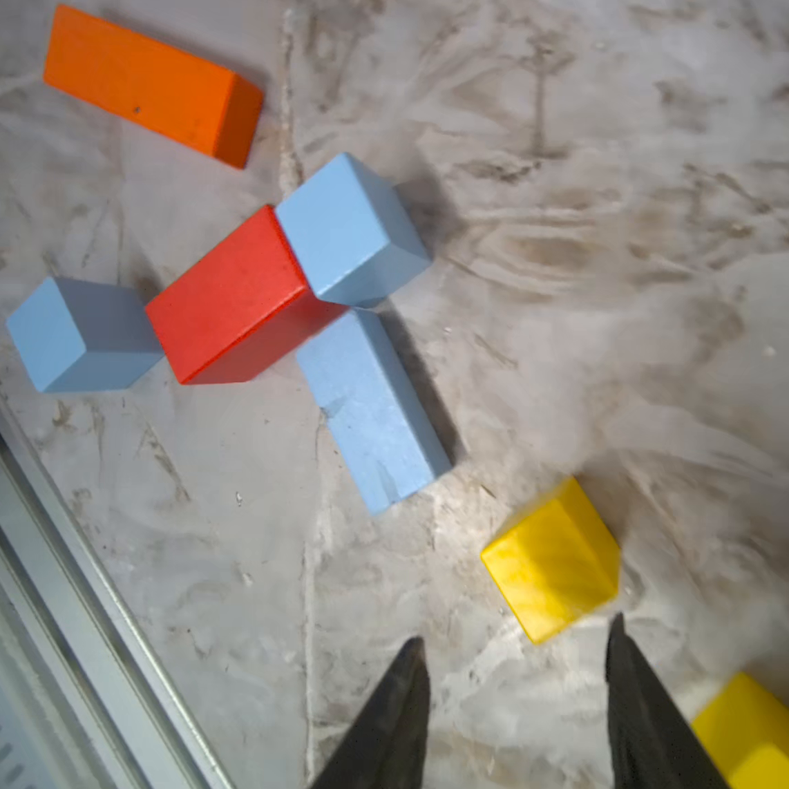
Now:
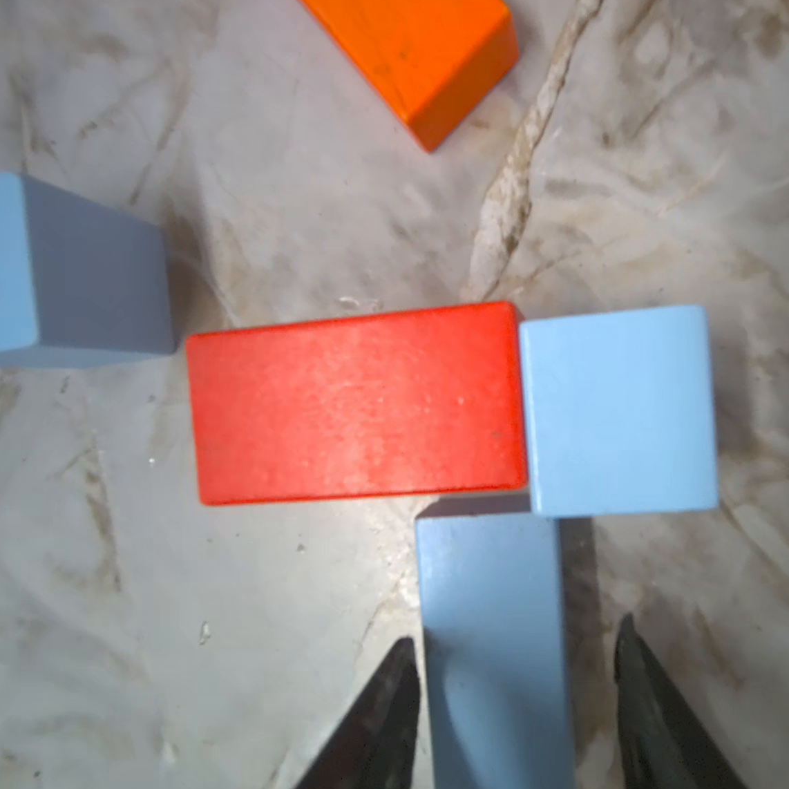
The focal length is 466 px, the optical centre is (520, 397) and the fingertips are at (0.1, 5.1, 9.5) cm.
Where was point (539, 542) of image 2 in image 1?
[352, 327]
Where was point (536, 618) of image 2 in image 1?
[367, 369]
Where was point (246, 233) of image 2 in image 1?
[175, 266]
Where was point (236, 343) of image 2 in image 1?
[165, 297]
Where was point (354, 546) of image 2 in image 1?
[292, 404]
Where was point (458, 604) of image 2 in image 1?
[331, 386]
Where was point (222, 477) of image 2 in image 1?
[183, 365]
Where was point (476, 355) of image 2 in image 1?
[262, 236]
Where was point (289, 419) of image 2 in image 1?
[200, 318]
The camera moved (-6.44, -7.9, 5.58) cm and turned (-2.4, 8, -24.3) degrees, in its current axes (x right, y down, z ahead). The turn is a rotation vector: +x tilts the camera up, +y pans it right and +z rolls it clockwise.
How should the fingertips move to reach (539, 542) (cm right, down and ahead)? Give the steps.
Match in image 1: (352, 327)
Lens distortion: small
Without the rotation = (352, 327) rotated by (2.4, -8, 24.3) degrees = (326, 221)
Parallax in y = 221 − 542 = -321 px
Pixels from centre = 221 − 397 = -176 px
Depth = (focal length × move down − pixels from centre × move ahead) / parallax = (466 × (-7.9) − (-176) × 5.58) / (-321) = (-3681.4 − (-982.08)) / (-321) = -2699.32 / (-321) = 8.4 cm
Right of the camera ≈ 0.3 cm
Down from the camera ≈ 2.4 cm
Offset = (right, down, depth) − fingertips = (0.3, 2.4, 8.4) − (0.1, 5.1, 9.5) = (0.2, -2.7, -1.1) cm
Is that point where the fingertips would close? no
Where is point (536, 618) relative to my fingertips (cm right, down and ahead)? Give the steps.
Match in image 1: (367, 369)
Lens distortion: small
Without the rotation = (367, 369) rotated by (2.4, -8, 24.3) degrees = (323, 269)
Parallax in y = 269 − 618 = -349 px
Pixels from centre = 269 − 397 = -128 px
Depth = (focal length × move down − pixels from centre × move ahead) / parallax = (466 × (-7.9) − (-128) × 5.58) / (-349) = (-3681.4 − (-714.24)) / (-349) = -2967.16 / (-349) = 8.5 cm
Right of the camera ≈ 0.3 cm
Down from the camera ≈ 3.8 cm
Offset = (right, down, depth) − fingertips = (0.3, 3.8, 8.5) − (0.1, 5.1, 9.5) = (0.2, -1.3, -1.0) cm
Is that point where the fingertips would close? maybe
